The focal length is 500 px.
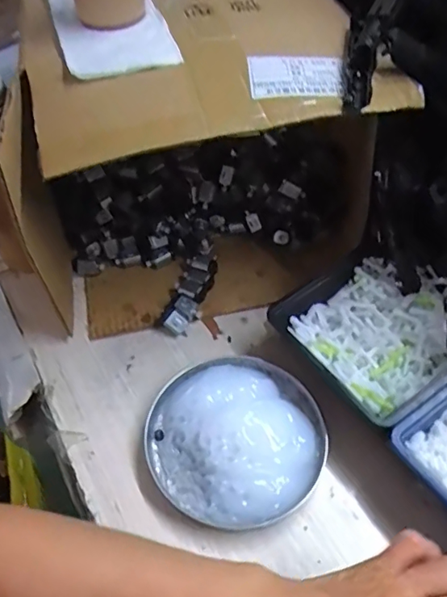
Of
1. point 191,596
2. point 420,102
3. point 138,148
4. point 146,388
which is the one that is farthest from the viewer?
point 146,388

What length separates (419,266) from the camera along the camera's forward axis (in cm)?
45.9

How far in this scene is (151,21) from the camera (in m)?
0.415

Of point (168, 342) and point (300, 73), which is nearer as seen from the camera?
point (300, 73)

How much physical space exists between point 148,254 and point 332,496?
297 millimetres

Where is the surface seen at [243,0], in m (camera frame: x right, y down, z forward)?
(0.018, -0.272, 0.455)

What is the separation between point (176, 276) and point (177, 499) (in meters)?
0.231

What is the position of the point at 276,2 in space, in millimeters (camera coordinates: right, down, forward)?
(48, -270, 457)

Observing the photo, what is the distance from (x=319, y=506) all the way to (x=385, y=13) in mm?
393

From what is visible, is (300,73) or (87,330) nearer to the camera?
(300,73)

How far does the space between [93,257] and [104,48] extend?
0.720 ft

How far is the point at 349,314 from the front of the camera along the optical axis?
1.547ft

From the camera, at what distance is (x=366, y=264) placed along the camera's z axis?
483 mm

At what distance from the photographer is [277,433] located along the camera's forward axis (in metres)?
0.402

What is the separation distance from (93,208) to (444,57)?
35.2 cm

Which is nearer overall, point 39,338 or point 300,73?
point 300,73

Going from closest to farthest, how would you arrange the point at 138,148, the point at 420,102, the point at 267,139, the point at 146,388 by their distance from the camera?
the point at 138,148
the point at 420,102
the point at 146,388
the point at 267,139

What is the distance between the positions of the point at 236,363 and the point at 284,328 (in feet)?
0.177

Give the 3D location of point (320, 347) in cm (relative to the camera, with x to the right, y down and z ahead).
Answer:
(8.6, 4.4, 45.0)

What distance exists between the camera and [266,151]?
56.3 cm

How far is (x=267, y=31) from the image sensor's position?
0.427 metres

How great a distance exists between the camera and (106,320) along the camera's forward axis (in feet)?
1.682

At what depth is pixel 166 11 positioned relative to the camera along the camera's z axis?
17.02 inches
